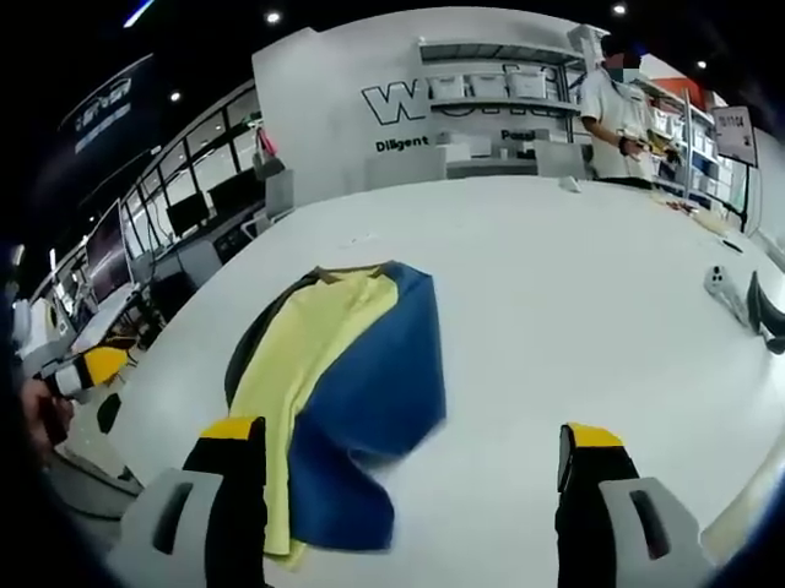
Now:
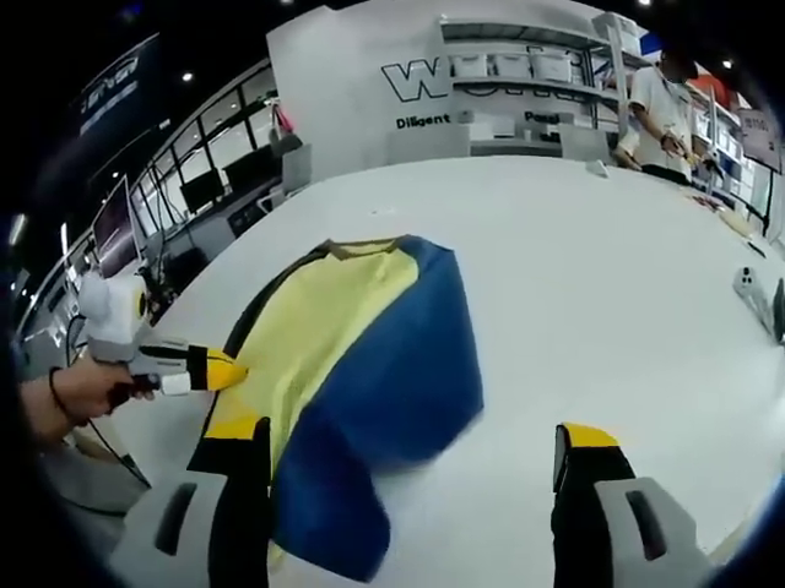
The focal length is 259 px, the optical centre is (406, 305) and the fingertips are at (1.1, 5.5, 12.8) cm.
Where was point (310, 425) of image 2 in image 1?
[304, 429]
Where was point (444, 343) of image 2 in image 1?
[416, 359]
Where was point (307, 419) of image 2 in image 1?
[300, 424]
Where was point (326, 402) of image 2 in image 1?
[316, 408]
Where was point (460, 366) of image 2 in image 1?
[431, 381]
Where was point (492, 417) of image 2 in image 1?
[463, 424]
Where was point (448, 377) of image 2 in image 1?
[420, 390]
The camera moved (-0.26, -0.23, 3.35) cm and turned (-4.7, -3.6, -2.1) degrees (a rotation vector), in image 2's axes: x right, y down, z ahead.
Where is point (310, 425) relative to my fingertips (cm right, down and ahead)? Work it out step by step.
Same point in image 1: (304, 429)
Lens distortion: too large to triangulate
Depth by eye ≈ 16.6 cm
Right of the camera ≈ -7.0 cm
Down from the camera ≈ 8.8 cm
From the fingertips = (right, down, depth) - fingertips = (-7.0, 8.8, 16.6) - (1.1, 5.5, 12.8) = (-8.1, 3.3, 3.8) cm
Is that point where the fingertips would close? no
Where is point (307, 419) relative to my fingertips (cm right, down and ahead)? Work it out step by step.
Same point in image 1: (300, 424)
Lens distortion: too large to triangulate
Depth by eye ≈ 16.9 cm
Right of the camera ≈ -7.4 cm
Down from the camera ≈ 8.5 cm
From the fingertips = (right, down, depth) - fingertips = (-7.4, 8.5, 16.9) - (1.1, 5.5, 12.8) = (-8.5, 3.0, 4.1) cm
Is that point where the fingertips would close? no
